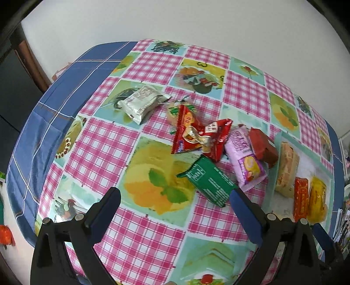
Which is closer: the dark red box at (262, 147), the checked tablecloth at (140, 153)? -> The dark red box is nearer.
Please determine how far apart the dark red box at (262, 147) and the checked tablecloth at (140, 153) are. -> roughly 19.1 cm
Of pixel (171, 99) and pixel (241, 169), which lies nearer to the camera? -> pixel (241, 169)
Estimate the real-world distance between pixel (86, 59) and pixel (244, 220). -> Roughly 62.7 cm.
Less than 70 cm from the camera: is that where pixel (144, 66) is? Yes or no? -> Yes
